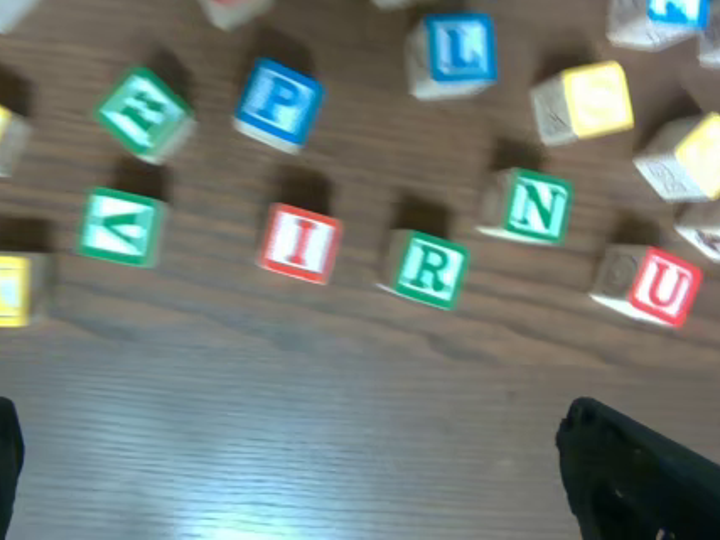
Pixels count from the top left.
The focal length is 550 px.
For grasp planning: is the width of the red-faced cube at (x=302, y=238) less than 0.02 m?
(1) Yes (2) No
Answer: 2
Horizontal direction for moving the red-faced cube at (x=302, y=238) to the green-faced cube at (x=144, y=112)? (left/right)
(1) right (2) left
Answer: 2
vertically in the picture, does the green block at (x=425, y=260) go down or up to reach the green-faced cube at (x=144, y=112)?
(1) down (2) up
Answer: 2
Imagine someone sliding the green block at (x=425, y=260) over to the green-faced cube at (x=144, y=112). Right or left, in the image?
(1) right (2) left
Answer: 2
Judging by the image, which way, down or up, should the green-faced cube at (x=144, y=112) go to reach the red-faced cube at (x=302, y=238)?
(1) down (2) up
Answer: 1
